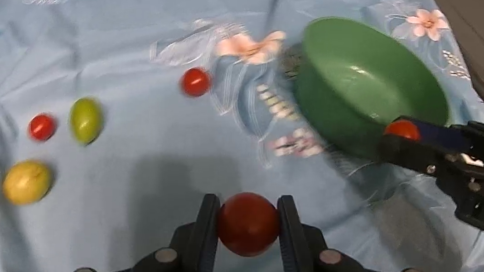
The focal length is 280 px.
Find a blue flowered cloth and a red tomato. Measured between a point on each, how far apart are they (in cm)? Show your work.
Blue flowered cloth: pixel (52, 26), depth: about 28.7 cm
Red tomato: pixel (249, 226), depth: about 10.0 cm
Gap across the image: about 32.6 cm
Depth gap = 28.7 - 10.0 = 18.7 cm
Distance = sqrt(gap across the image^2 + depth gap^2) = sqrt(32.6^2 + 18.7^2) = 37.6 cm
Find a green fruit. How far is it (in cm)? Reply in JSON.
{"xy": [85, 116], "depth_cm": 21.9}
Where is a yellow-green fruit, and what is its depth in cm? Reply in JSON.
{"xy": [27, 182], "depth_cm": 16.6}
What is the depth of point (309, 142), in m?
0.246
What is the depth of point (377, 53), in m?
0.370
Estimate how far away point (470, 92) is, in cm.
48.7
